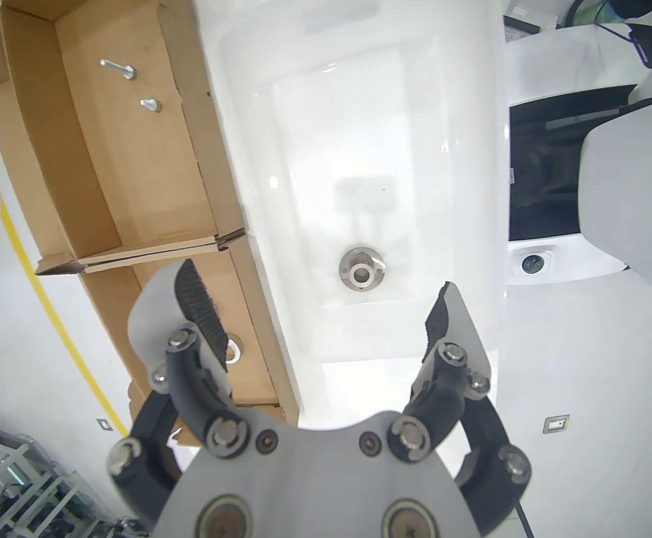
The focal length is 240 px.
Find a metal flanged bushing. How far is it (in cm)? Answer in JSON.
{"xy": [360, 266], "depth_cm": 28.0}
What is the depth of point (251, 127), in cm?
27.1
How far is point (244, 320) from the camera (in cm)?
36.0
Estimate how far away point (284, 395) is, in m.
0.345
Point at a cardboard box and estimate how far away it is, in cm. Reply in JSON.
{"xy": [118, 187], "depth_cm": 32.2}
